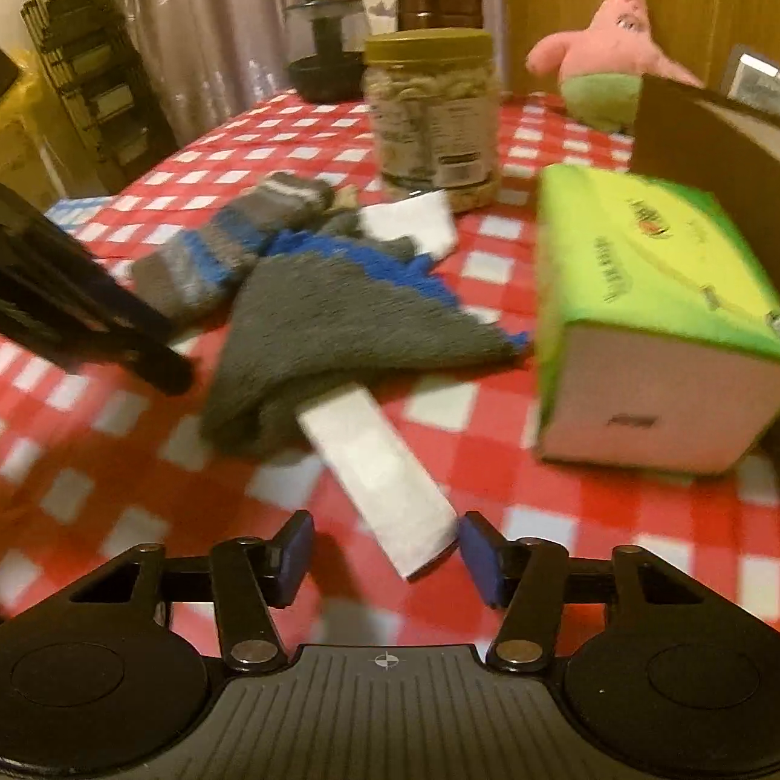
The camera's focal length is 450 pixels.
| required jaw opening for the white paper strip (centimetres) | 3.0 |
| farther target (the white paper strip, the grey sock) | grey sock |
| the pink plush toy depth estimate (centimetres) | 34.7 |
